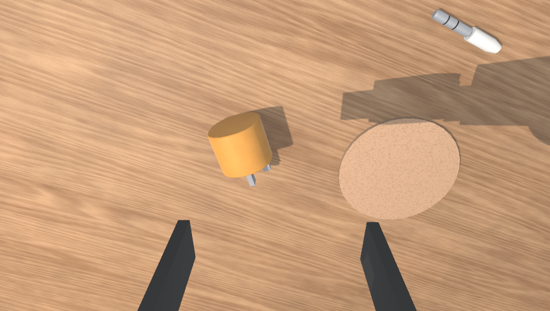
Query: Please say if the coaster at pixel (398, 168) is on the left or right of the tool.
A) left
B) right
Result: B)
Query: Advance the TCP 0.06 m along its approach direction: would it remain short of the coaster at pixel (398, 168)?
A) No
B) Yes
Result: B)
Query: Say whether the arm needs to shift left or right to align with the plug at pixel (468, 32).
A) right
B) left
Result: A)
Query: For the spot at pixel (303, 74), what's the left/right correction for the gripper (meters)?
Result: Right by 0.019 m.
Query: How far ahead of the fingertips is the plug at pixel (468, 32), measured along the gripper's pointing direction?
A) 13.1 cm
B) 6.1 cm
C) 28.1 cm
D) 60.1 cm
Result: A)
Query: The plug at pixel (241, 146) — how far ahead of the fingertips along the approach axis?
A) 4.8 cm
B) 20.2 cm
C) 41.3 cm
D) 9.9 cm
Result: D)
